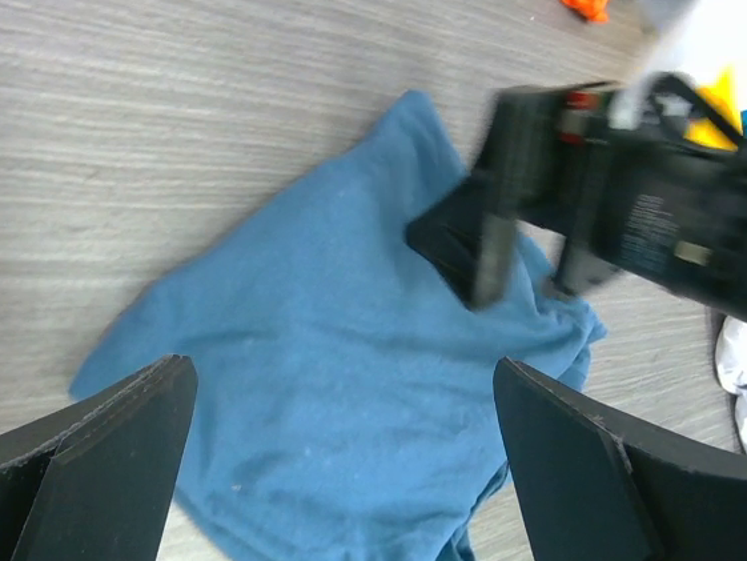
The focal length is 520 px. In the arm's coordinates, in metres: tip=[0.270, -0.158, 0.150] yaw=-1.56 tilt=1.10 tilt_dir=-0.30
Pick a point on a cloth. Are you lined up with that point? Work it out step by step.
Cloth: at (344, 457)
Spot straight below the gripper: (221, 371)
Gap right in the image: about 0.066 m
Gap up in the image: about -0.045 m
Image right, in the arm's axes = (cos(yaw), sin(yaw)) = (cos(-1.56), sin(-1.56)) = (0.011, -1.000)
Image up, in the arm's axes = (-sin(yaw), cos(yaw)) = (1.000, 0.011)
Move = gap right * image right + gap up * image up = 0.066 * (0.011, -1.000) + (-0.045) * (1.000, 0.011) = (-0.044, -0.066) m
New position = tip + move = (0.270, -0.158) + (-0.044, -0.066) = (0.226, -0.224) m
Distance to move = sqrt((-0.044)^2 + (-0.066)^2) = 0.079 m
Lined up (within 0.02 m)? 0.079 >= 0.02, so no
